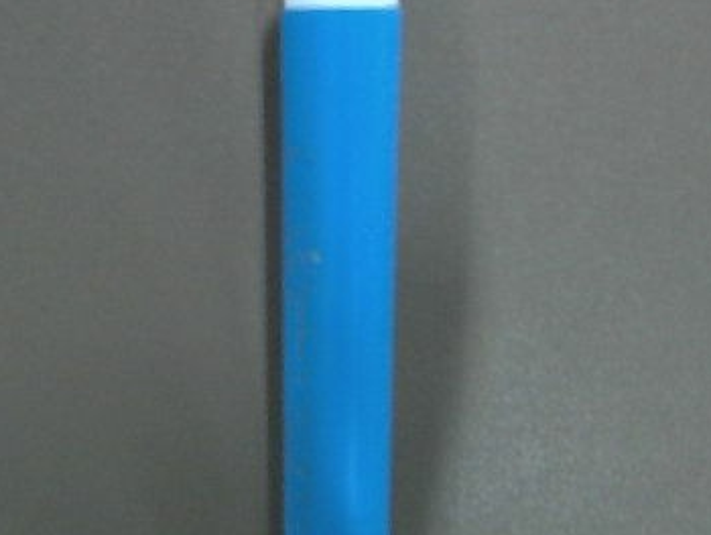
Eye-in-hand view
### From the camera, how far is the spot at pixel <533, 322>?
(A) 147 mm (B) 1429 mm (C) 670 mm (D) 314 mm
(A)

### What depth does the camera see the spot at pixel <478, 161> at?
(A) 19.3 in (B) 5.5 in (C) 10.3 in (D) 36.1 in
(B)

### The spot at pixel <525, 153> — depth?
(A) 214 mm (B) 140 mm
(B)

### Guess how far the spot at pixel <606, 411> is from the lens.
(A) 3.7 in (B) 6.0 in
(B)

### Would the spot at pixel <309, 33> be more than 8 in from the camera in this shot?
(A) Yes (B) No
(B)

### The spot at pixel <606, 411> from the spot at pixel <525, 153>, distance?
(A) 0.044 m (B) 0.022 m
(A)

